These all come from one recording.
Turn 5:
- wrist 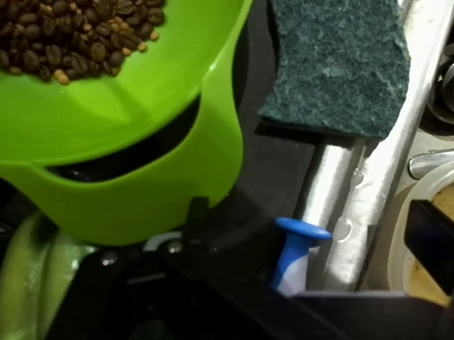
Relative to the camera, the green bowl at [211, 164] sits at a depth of 6.0 in.
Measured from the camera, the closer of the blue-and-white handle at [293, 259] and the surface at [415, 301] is the surface at [415, 301].
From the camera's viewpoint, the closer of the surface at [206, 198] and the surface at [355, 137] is the surface at [206, 198].
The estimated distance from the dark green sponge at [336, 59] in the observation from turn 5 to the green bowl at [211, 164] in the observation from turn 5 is 3.4 in.
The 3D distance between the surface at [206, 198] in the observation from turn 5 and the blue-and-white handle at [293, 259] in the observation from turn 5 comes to 2.7 in.
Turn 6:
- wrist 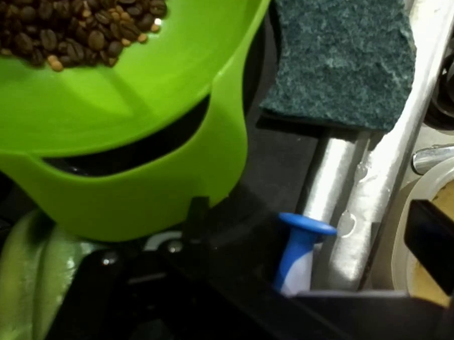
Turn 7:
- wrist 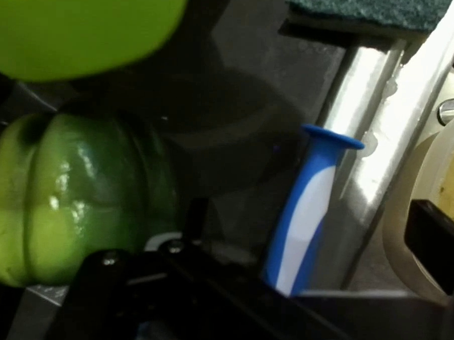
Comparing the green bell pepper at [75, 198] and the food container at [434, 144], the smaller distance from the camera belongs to the green bell pepper.
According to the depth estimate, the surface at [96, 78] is 8.4 in from the camera.
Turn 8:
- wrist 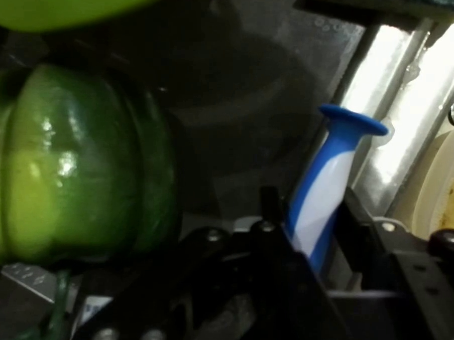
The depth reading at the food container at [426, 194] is 9.6 in.
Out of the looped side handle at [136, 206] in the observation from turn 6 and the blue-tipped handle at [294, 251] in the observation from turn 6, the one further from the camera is the blue-tipped handle.
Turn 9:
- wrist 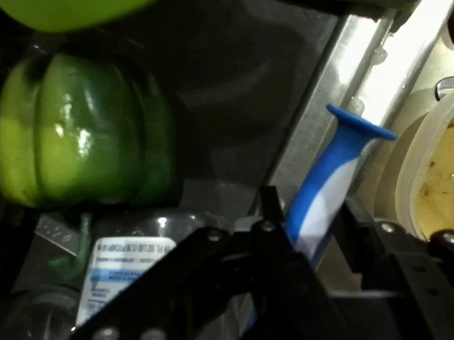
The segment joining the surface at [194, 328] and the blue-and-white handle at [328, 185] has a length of 3.0 in.
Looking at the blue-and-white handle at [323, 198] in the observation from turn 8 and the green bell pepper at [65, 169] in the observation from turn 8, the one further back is the blue-and-white handle.
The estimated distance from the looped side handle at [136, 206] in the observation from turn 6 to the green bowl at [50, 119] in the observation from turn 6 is 2.8 in.
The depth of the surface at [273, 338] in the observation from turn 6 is 2.8 in.
